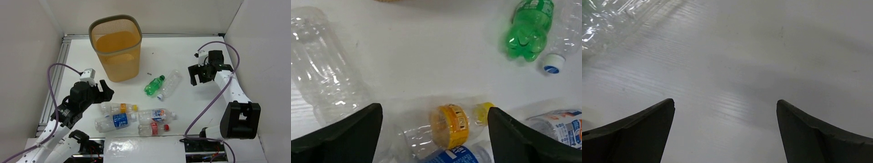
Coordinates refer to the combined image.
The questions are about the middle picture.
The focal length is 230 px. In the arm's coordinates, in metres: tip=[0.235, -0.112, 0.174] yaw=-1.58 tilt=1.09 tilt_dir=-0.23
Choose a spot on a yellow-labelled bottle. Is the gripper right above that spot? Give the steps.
Yellow-labelled bottle: at (451, 126)
Spot straight below the gripper: (391, 116)
Offset right in the picture ≈ 0.062 m
Offset up in the picture ≈ -0.012 m
Picture right, in the arm's axes = (cos(yaw), sin(yaw)) = (cos(-1.58), sin(-1.58)) = (-0.009, -1.000)
Picture up, in the arm's axes = (-sin(yaw), cos(yaw)) = (1.000, -0.009)
Move = offset right * picture right + offset up * picture up = 0.062 * (-0.009, -1.000) + (-0.012) * (1.000, -0.009) = (-0.013, -0.062) m
New position = tip + move = (0.235, -0.112) + (-0.013, -0.062) = (0.222, -0.174) m
Length of the move = sqrt((-0.013)^2 + (-0.062)^2) = 0.063 m
Lined up (within 0.02 m)? 0.063 >= 0.02, so no
